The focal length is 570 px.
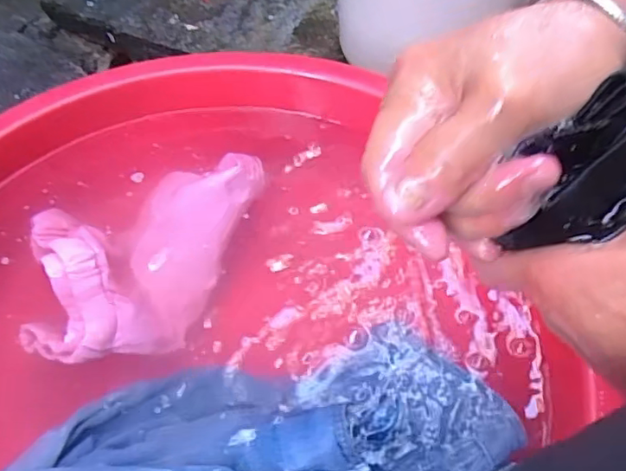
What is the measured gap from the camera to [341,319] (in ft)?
1.741

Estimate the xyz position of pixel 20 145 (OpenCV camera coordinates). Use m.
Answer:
(-0.321, -0.098, 0.625)

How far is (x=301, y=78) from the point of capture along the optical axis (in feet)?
2.141

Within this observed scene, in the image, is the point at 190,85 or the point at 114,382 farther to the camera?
the point at 190,85

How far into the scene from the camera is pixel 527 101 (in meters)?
0.206

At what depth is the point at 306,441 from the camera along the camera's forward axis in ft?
1.518

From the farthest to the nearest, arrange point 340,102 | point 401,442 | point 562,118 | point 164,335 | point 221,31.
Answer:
point 221,31
point 340,102
point 164,335
point 401,442
point 562,118

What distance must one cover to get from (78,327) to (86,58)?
27.03 inches

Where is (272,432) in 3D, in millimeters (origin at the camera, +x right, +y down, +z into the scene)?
(-34, 164, 475)

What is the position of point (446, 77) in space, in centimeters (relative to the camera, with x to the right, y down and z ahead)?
(5.2, -6.1, 22.0)

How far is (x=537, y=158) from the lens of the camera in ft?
0.701

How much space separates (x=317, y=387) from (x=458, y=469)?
0.432 ft

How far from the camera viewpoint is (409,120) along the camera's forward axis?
0.749 ft

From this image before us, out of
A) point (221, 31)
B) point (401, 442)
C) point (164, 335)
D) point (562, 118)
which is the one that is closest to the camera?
point (562, 118)

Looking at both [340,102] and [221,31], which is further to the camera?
[221,31]

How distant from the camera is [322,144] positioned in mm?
680

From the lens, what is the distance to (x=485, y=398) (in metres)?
0.487

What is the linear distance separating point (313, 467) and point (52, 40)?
0.960 metres

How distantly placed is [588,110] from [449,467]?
0.341 meters

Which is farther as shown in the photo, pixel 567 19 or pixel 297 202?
pixel 297 202

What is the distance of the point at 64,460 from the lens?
1.529 ft

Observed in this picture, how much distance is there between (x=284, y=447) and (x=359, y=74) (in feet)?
1.308

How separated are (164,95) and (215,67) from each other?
69 millimetres
